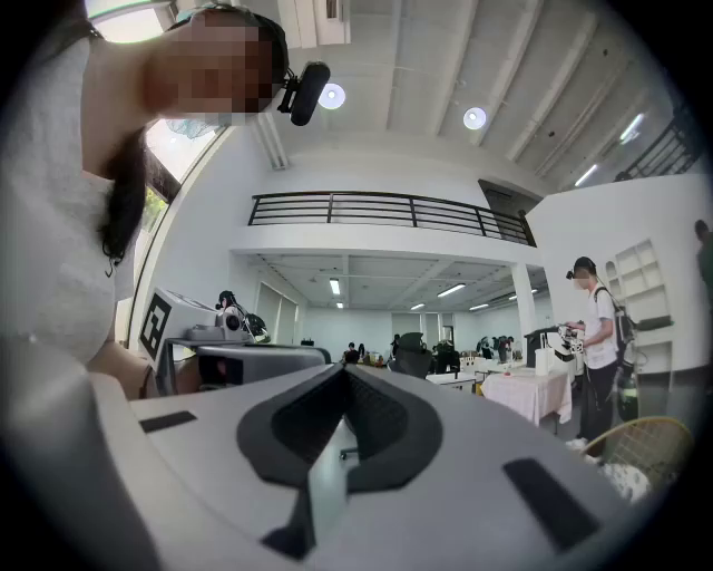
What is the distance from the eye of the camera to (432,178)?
3.25m

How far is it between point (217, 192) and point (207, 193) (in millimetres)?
212

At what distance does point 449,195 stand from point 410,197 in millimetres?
1049

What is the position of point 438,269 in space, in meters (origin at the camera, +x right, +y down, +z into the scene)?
(1.796, -0.306, 3.193)

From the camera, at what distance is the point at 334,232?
2.56 m

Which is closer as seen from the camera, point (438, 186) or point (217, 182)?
point (217, 182)

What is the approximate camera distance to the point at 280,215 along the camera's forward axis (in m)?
2.96

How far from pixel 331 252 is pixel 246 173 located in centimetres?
238.7

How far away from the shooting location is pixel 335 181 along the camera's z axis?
3.19 meters

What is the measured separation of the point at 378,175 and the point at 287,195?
1.94 metres

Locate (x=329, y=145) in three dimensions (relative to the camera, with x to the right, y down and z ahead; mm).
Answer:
(-497, -3288, 3309)

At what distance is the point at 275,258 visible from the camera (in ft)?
10.86

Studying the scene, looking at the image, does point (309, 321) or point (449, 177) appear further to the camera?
point (309, 321)

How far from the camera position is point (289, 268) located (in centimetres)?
371.2

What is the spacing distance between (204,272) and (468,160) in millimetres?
6398

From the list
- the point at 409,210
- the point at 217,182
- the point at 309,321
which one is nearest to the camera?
the point at 217,182

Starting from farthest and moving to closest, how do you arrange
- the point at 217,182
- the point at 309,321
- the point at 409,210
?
the point at 309,321 > the point at 409,210 > the point at 217,182

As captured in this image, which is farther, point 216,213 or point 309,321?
point 309,321

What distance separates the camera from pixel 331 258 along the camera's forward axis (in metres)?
3.17

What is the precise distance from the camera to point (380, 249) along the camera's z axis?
249.8 centimetres

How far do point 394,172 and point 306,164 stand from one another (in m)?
2.00

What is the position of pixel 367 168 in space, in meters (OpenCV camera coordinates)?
(0.370, -2.538, 3.272)

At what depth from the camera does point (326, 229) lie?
2.57m
